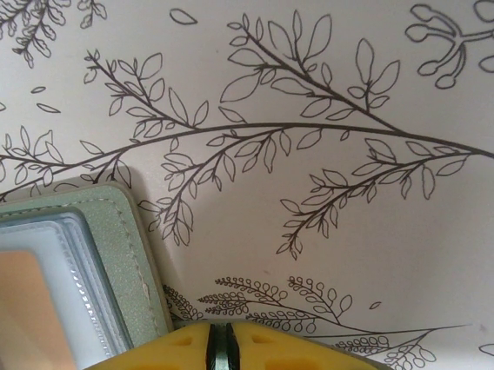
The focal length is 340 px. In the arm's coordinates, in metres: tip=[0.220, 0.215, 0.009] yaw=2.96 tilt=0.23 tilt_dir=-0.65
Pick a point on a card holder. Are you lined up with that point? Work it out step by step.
Card holder: pixel (123, 251)
Going straight down, the gripper lands at: (222, 337)
Gap right in the picture ≈ -0.024 m
Gap up in the picture ≈ 0.027 m
Picture right, in the arm's axes = (cos(yaw), sin(yaw)) = (cos(2.96), sin(2.96)) = (-0.984, 0.181)
Picture up, in the arm's axes = (-sin(yaw), cos(yaw)) = (-0.181, -0.984)
Move = gap right × picture right + gap up × picture up = -0.024 × (-0.984, 0.181) + 0.027 × (-0.181, -0.984) = (0.019, -0.031) m
Goal = tip + move = (0.220, 0.215) + (0.019, -0.031) = (0.239, 0.184) m
Distance to move = √(0.019² + (-0.031)²) = 0.036 m
Lined up (within 0.02 m)? 0.036 ≥ 0.02, so no
